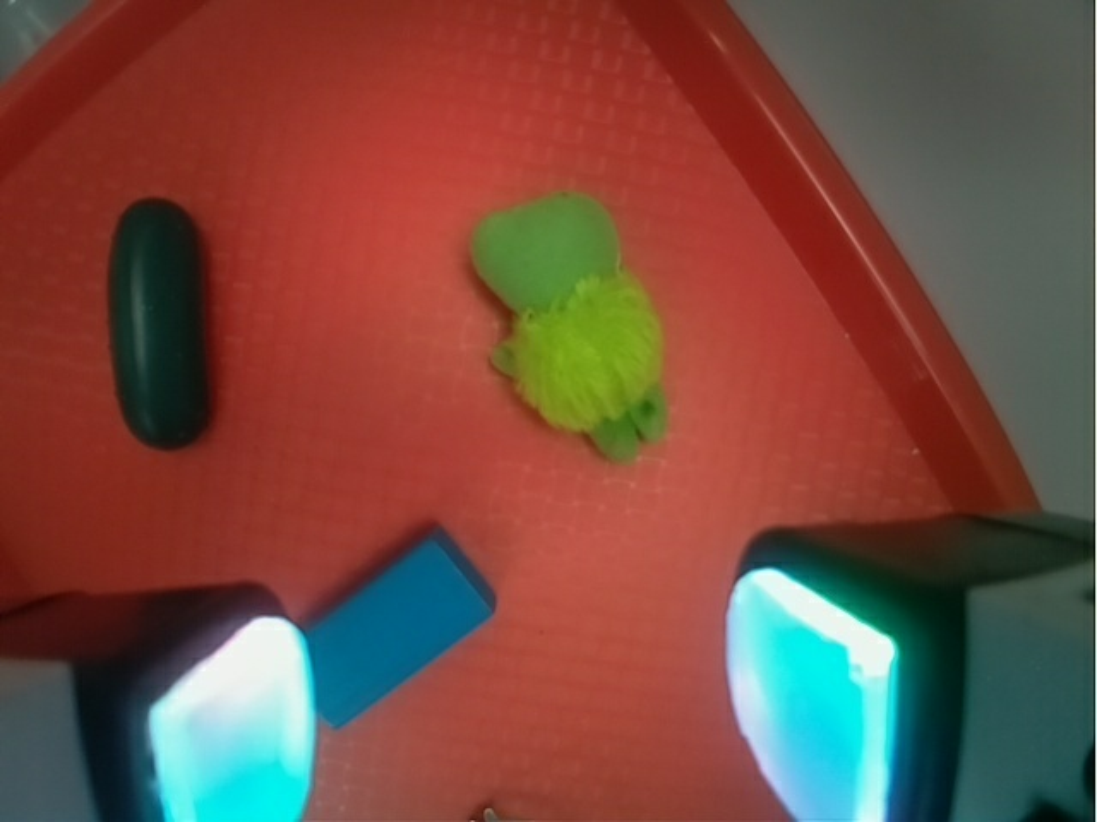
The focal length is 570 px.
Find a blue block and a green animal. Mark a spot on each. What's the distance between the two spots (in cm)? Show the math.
Blue block: at (401, 620), depth ≈ 16.2 cm
Green animal: at (580, 355), depth ≈ 15.3 cm
Difference across the image ≈ 9.1 cm
Depth difference = 16.2 - 15.3 = 0.9 cm
Distance = √(difference across the image² + depth difference²) = √(9.1² + 0.9²) = 9.1 cm
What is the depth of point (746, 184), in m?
0.17
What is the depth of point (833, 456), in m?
0.17
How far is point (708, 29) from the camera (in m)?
0.16
